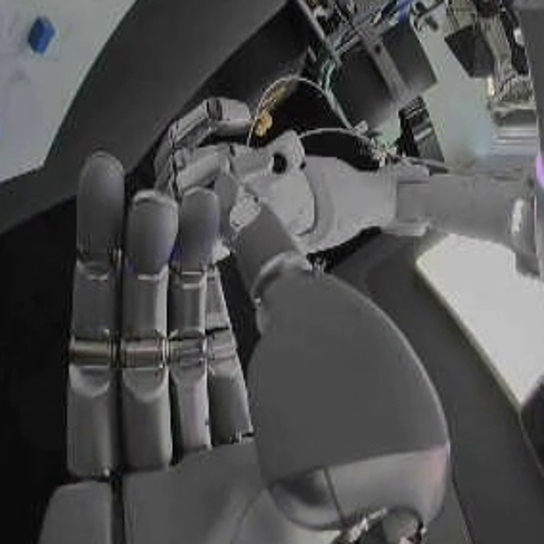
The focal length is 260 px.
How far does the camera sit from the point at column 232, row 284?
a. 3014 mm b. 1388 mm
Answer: b
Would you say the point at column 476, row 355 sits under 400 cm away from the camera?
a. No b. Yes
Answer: b
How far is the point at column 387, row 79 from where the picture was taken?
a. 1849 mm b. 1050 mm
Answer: b
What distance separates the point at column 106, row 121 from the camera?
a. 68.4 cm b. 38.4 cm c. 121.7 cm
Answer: b
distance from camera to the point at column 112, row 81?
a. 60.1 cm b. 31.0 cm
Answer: b
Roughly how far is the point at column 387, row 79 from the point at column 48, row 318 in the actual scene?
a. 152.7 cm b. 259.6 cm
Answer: a
